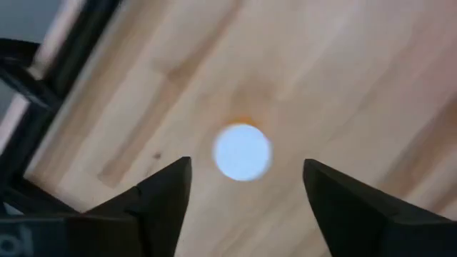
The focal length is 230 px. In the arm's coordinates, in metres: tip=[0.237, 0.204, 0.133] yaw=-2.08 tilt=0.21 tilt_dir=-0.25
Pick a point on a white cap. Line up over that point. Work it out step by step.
White cap: at (241, 148)
Spot straight below the gripper: (248, 142)
Error right in the image ≈ -0.005 m
Error up in the image ≈ -0.005 m
Image right, in the arm's axes = (cos(yaw), sin(yaw)) = (cos(-2.08), sin(-2.08)) = (-0.487, -0.873)
Image up, in the arm's axes = (-sin(yaw), cos(yaw)) = (0.873, -0.487)
Move = error right × image right + error up × image up = -0.005 × (-0.487, -0.873) + (-0.005) × (0.873, -0.487) = (-0.002, 0.007) m
Goal = tip + move = (0.237, 0.204) + (-0.002, 0.007) = (0.235, 0.211) m
Distance to move = √((-0.002)² + 0.007²) = 0.007 m
Lined up before moving (within 0.02 m)? 0.007 < 0.02, so yes
